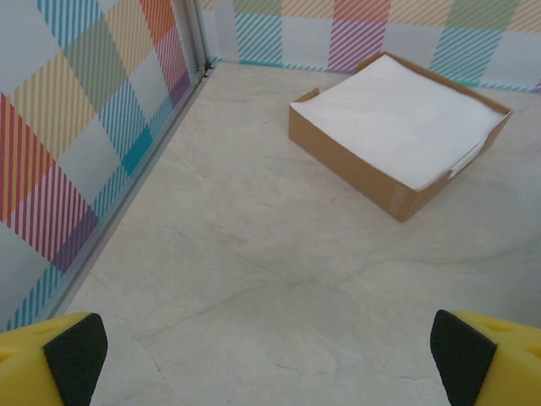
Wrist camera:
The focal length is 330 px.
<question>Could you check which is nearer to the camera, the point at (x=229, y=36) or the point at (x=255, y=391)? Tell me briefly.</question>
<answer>The point at (x=255, y=391) is nearer.</answer>
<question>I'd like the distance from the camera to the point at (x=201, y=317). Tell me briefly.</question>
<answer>33.8 cm from the camera.</answer>
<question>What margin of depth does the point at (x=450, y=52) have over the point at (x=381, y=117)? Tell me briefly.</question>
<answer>It's 11.3 cm farther away.</answer>
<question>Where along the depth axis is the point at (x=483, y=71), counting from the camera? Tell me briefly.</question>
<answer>That's 55.5 cm.</answer>
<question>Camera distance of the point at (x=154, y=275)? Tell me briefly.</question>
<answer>Around 36.9 cm.</answer>
